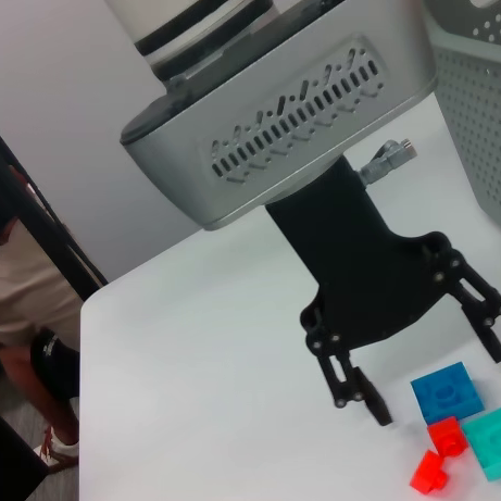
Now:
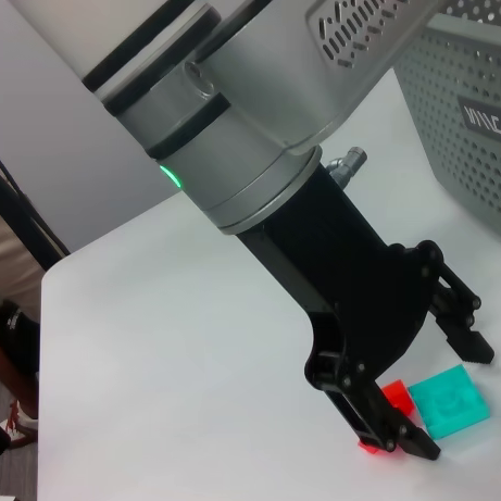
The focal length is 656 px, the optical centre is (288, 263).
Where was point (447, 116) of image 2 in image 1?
[494, 145]
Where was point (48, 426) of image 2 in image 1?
[90, 461]
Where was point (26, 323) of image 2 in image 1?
[62, 350]
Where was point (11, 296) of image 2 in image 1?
[48, 323]
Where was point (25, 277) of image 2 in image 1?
[62, 305]
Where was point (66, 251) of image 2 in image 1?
[104, 280]
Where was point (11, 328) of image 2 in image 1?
[47, 355]
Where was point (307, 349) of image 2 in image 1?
hidden
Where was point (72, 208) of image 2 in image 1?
[110, 237]
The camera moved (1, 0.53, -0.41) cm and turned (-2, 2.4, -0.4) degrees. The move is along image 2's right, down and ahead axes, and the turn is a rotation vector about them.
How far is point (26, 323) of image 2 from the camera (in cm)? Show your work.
Match in image 1: (62, 350)
Lens distortion: small
Corrected for the turn = (62, 350) rotated by (2, -2.4, 0.4) degrees = (31, 326)
Shift in x = 31 - 26 = 5 px, too small to triangulate
Depth ~ 151.6 cm
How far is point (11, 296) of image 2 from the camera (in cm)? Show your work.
Match in image 1: (48, 323)
Lens distortion: small
Corrected for the turn = (48, 323) rotated by (2, -2.4, 0.4) degrees = (17, 299)
Shift in x = 17 - 11 = 6 px, too small to triangulate
Depth ~ 144.2 cm
